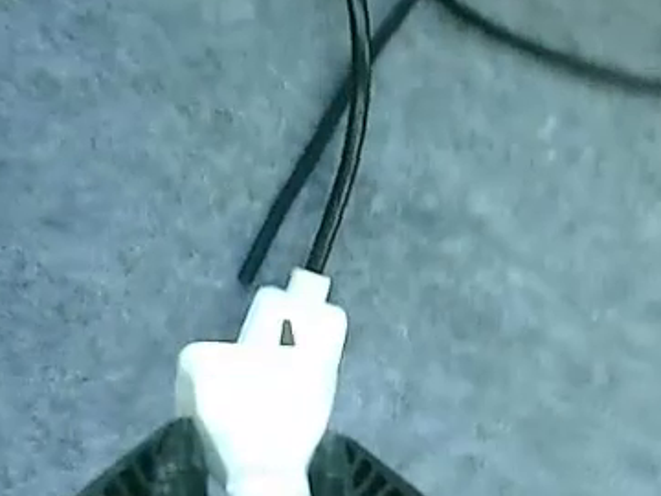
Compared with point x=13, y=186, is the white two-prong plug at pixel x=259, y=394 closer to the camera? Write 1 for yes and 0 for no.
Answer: 1
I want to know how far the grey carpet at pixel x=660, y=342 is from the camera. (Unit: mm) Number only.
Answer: 245
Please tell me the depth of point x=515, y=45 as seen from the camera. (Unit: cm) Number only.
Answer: 24.9
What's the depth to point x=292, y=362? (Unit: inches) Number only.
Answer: 5.3
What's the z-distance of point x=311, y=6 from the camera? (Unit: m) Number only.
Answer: 0.251
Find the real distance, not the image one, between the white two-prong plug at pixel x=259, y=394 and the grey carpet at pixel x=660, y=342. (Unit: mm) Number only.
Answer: 159
